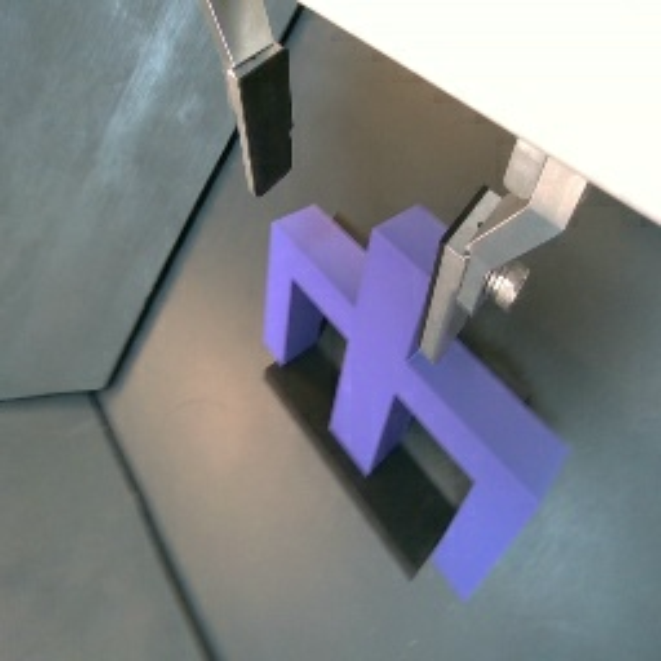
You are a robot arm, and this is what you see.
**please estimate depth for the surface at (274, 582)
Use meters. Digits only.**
0.265

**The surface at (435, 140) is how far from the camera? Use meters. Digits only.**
0.256

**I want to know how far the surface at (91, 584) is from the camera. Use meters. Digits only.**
0.288

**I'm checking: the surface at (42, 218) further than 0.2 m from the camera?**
yes

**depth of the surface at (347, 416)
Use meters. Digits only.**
0.214

